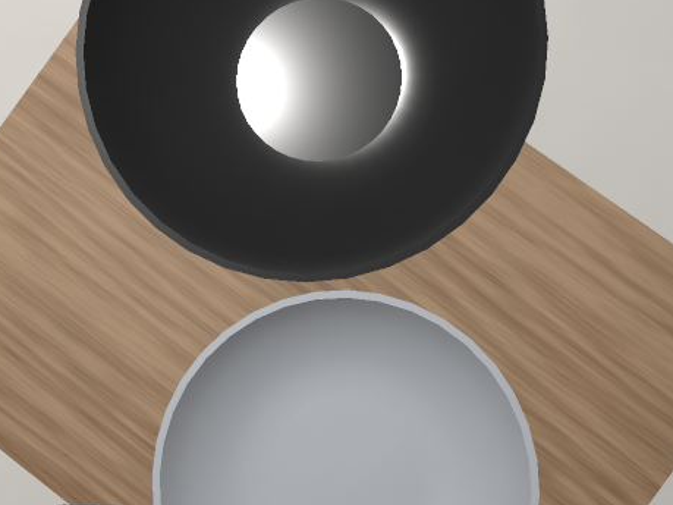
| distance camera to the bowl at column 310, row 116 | 39.6 centimetres |
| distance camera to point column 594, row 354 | 38.6 centimetres |
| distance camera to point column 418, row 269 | 39.3 centimetres |
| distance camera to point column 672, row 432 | 38.2 centimetres |
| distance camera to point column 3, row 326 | 40.4 centimetres |
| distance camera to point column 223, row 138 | 39.6 centimetres |
